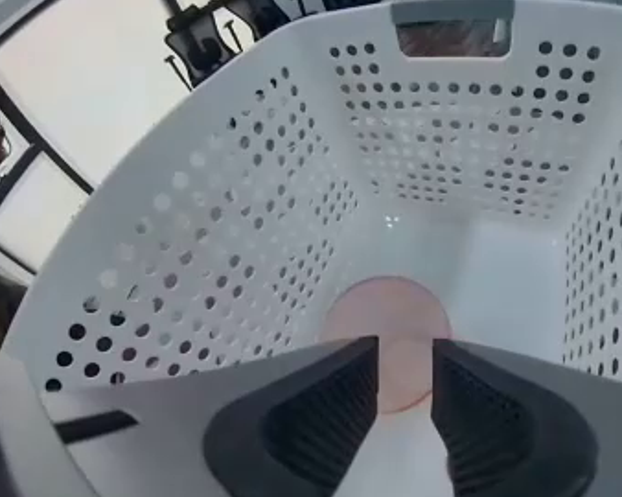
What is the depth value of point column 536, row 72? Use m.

About 0.111 m

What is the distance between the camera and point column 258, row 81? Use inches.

About 7.2 in

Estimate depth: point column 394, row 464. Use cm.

About 19.4 cm

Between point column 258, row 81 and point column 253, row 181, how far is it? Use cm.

About 7.0 cm

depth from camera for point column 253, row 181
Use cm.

About 20.3 cm

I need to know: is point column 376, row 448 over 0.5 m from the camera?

No

